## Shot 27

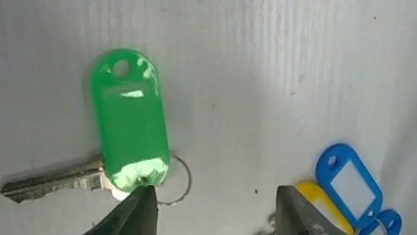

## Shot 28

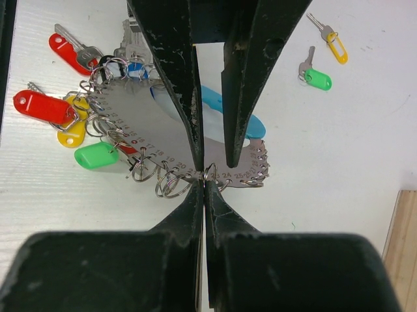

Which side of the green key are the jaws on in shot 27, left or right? right
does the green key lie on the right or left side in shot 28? left
